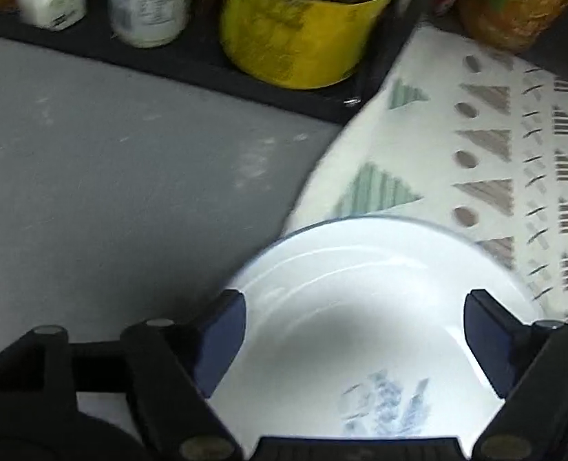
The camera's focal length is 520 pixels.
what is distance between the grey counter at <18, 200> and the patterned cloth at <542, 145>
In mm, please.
378mm

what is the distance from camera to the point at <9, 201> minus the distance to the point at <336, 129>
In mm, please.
-56mm

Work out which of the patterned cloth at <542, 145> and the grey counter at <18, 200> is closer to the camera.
the grey counter

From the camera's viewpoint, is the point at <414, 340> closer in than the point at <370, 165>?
yes

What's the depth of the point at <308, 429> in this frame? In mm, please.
256mm

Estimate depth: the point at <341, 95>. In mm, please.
319mm

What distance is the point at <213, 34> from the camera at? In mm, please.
335mm

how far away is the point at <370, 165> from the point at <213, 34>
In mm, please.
142mm

